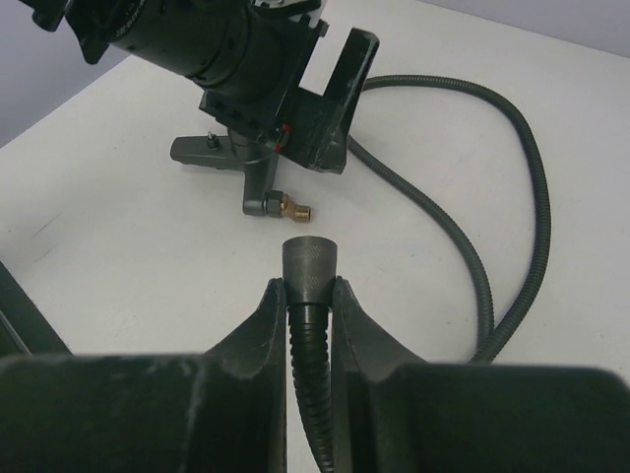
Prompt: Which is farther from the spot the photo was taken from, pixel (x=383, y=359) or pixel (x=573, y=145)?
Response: pixel (x=573, y=145)

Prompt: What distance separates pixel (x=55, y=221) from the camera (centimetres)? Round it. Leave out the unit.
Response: 49

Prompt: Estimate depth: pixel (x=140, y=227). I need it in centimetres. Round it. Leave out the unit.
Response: 47

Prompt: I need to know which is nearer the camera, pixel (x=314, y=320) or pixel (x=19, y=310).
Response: pixel (x=314, y=320)

